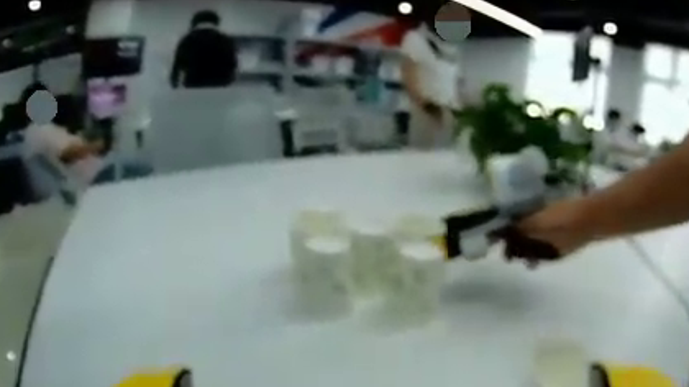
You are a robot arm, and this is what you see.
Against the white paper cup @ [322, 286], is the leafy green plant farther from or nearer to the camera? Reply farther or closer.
farther

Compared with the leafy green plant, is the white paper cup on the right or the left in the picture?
left

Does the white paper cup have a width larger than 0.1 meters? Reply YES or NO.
NO

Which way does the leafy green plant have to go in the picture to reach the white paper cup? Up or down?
down

